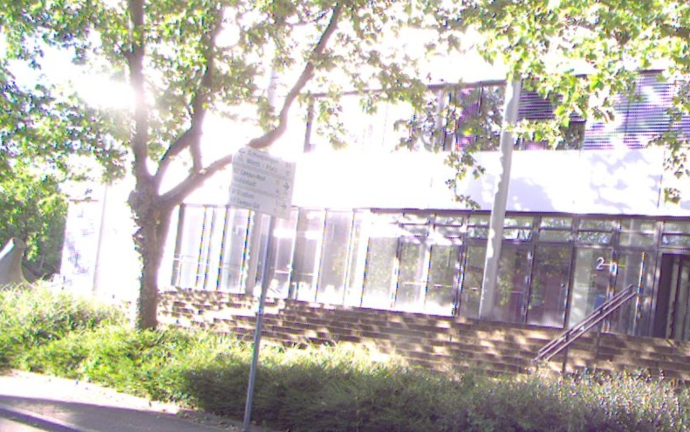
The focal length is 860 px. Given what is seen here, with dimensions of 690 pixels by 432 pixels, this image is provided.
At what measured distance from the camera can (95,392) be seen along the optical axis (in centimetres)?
1402

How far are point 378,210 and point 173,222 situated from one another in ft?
43.6

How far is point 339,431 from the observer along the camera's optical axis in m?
10.7

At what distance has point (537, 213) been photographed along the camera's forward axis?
24.1m

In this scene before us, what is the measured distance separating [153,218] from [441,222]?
1386 cm

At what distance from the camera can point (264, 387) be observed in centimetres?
1215

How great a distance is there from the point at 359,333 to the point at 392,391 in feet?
31.9

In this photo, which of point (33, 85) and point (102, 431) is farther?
point (33, 85)

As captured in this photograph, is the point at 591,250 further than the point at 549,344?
Yes

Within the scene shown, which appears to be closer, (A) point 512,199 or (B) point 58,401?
(B) point 58,401

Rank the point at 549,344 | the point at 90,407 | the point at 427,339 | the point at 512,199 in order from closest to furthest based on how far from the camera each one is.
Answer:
the point at 90,407
the point at 549,344
the point at 427,339
the point at 512,199

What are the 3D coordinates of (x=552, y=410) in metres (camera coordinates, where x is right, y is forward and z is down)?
(2.27, 9.15, 2.04)

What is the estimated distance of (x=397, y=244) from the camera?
29084mm

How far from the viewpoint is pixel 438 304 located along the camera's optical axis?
101ft

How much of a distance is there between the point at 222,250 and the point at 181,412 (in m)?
20.9

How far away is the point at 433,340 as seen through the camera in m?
19.5

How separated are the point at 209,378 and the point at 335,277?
28.0 m

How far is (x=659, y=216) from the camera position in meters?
21.6

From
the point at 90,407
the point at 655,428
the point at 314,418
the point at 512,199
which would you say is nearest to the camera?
the point at 655,428

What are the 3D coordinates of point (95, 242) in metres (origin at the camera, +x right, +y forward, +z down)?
(-10.06, 38.27, 1.22)

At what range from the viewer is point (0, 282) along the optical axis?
64.8ft

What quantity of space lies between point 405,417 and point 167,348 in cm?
498

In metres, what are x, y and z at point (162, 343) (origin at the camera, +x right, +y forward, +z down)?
(-2.85, 14.37, 1.98)
